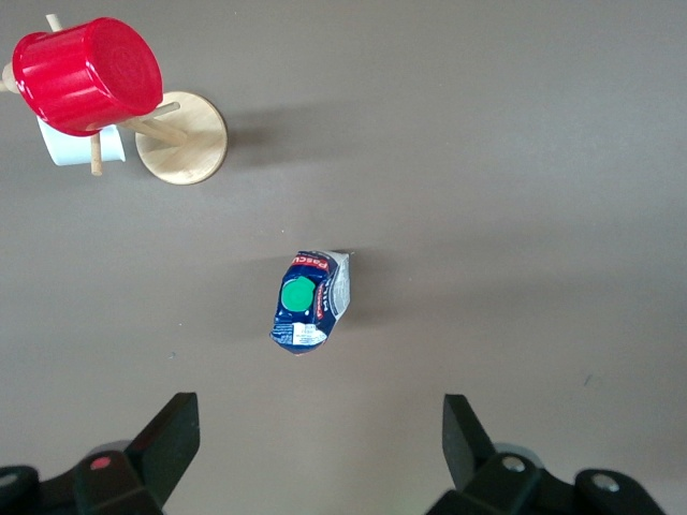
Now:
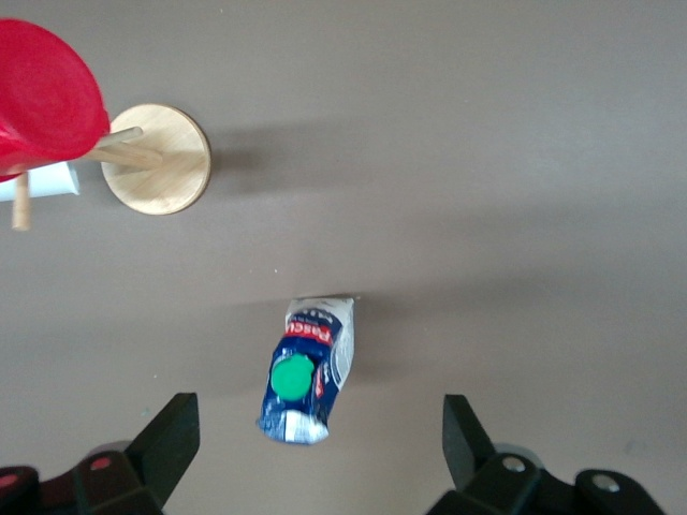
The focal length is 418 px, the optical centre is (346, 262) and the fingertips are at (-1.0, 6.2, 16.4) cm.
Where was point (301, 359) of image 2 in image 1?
[305, 280]
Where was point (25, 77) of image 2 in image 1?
[115, 56]
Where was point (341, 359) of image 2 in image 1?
[338, 298]
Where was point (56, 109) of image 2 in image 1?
[134, 79]
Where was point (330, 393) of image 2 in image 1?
[328, 319]
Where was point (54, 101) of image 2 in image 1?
[132, 73]
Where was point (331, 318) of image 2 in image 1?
[328, 257]
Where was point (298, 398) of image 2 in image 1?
[303, 311]
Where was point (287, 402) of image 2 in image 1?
[294, 314]
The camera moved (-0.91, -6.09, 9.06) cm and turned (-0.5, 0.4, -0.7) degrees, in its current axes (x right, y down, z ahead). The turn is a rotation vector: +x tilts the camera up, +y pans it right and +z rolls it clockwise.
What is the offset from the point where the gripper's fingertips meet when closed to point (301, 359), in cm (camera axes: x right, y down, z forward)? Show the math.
Same point in image 1: (305, 280)
Lens distortion: small
Corrected for the turn = (305, 280) rotated by (0.5, -0.4, 0.7) degrees = (302, 276)
Shift in y = 276 − 359 = -83 px
Pixels from centre = 276 − 262 = 14 px
Depth = (focal length × move down − pixels from centre × move ahead) ÷ shift = (418 × (-6.09) − 14 × 9.06) ÷ (-83) = (-2545.62 − 126.84) ÷ (-83) = -2672.46 ÷ (-83) = 32.2 cm
Right of the camera = (x − centre x) × depth ÷ focal length = (301 − 346) × 32.2 ÷ 418 = -3.5 cm
Down from the camera = (y − centre y) × depth ÷ focal length = (359 − 262) × 32.2 ÷ 418 = 7.5 cm
From the fingertips = (right, down, depth) − fingertips = (-3.5, 7.5, 32.2) − (-1.0, 6.2, 16.4) = (-2.5, 1.3, 15.8) cm
Would closing now pinch that exact spot? no
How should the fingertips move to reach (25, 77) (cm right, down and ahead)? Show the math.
Same point in image 1: (115, 56)
Lens distortion: small
Corrected for the turn = (115, 56) rotated by (0.5, -0.4, 0.7) degrees = (113, 48)
Shift in x = 113 − 25 = 88 px
Pixels from centre = 113 − 346 = -233 px
Depth = (focal length × move right − pixels from centre × move ahead) ÷ shift = (418 × (-0.91) − (-233) × 9.06) ÷ 88 = (-380.38 − (-2110.98)) ÷ 88 = 1730.6 ÷ 88 = 19.7 cm
Right of the camera ≈ -15.3 cm
Down from the camera ≈ -8.8 cm
From the fingertips = (right, down, depth) − fingertips = (-15.3, -8.8, 19.7) − (-1.0, 6.2, 16.4) = (-14.3, -15.0, 3.3) cm
Would closing now pinch that exact spot? no
